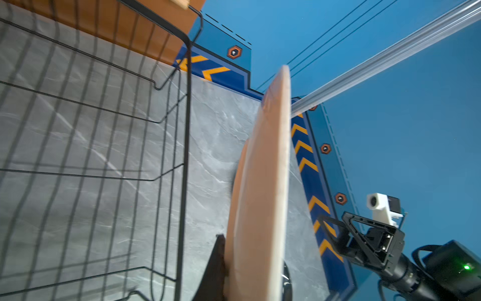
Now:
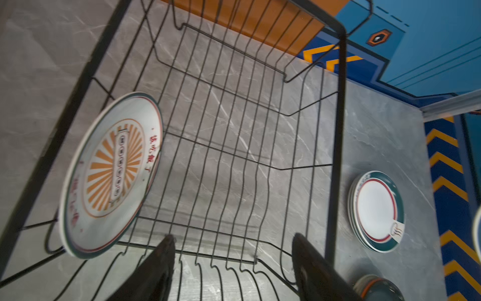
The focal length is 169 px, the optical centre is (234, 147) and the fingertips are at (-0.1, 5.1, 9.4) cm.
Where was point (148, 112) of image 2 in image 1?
out of view
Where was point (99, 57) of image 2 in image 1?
out of view
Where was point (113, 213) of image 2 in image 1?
out of view
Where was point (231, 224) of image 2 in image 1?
[84, 264]
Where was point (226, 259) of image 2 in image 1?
out of view
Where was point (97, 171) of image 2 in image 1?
out of view
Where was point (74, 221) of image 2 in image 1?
out of view
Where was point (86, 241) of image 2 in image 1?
out of view
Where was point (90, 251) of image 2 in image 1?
out of view
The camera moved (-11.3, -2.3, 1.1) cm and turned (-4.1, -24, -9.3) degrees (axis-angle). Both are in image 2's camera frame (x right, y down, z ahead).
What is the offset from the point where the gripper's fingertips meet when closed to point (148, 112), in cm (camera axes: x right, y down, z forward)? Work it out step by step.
In image 1: out of view, so can't triangulate
Depth by eye: about 23.0 cm
Right of the camera: about -11.6 cm
Down from the camera: about -4.5 cm
Offset = (right, down, depth) - fingertips = (-11.6, -4.5, 23.0) - (-0.1, 5.1, 9.4) = (-11.5, -9.6, 13.6) cm
Is that point where the fingertips would close? no
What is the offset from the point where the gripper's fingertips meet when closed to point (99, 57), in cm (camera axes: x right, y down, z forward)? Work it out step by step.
In image 1: out of view, so can't triangulate
Depth by eye: about 16.6 cm
Right of the camera: about -13.3 cm
Down from the camera: about -8.3 cm
Offset = (right, down, depth) - fingertips = (-13.3, -8.3, 16.6) - (-0.1, 5.1, 9.4) = (-13.2, -13.4, 7.2) cm
Is that point where the fingertips would close? no
